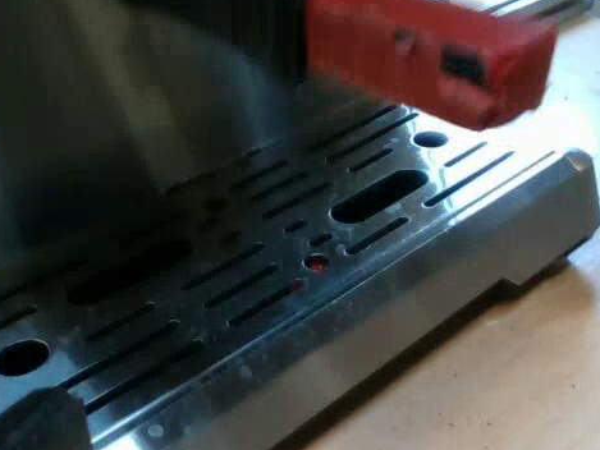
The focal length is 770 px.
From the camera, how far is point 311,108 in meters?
0.415

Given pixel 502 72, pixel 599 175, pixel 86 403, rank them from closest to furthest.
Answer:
pixel 502 72 < pixel 86 403 < pixel 599 175

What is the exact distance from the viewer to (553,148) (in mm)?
378

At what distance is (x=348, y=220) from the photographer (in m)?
0.353

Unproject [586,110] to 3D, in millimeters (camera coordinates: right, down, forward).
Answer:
(198, -79, 538)

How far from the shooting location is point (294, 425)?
28.3 cm

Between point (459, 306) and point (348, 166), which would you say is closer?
point (459, 306)

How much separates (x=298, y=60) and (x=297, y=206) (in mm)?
192

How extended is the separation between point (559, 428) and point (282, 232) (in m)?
0.140

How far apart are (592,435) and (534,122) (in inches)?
10.99

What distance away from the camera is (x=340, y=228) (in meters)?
0.336

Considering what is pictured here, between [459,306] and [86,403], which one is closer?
[86,403]

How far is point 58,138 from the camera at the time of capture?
32.6 centimetres

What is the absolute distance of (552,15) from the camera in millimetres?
667

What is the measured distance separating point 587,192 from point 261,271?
17.1 centimetres

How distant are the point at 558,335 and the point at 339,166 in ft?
0.425

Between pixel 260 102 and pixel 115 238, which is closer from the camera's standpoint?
pixel 115 238

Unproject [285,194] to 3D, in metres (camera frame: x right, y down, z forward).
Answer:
(-0.007, -0.014, 0.362)

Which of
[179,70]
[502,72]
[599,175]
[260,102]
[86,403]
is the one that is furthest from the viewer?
[599,175]

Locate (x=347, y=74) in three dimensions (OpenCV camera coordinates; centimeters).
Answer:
(0.9, -3.0, 15.6)

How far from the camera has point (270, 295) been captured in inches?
11.82

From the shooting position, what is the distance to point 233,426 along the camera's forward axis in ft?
0.858

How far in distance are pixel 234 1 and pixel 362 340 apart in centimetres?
16.2
